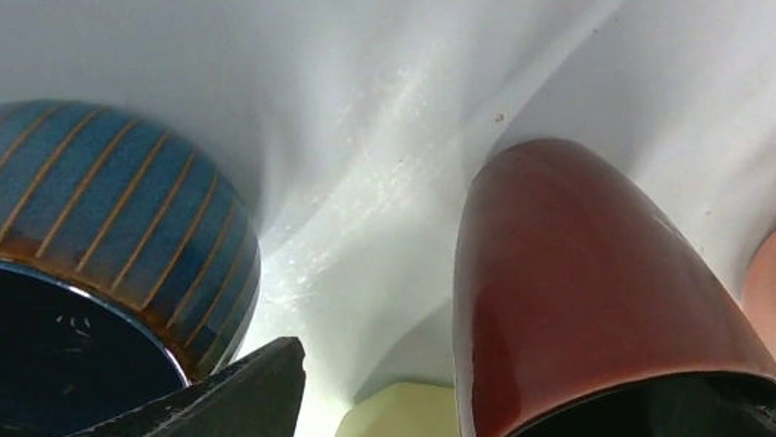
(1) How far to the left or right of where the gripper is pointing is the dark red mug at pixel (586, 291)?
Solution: 2.2 centimetres right, approximately.
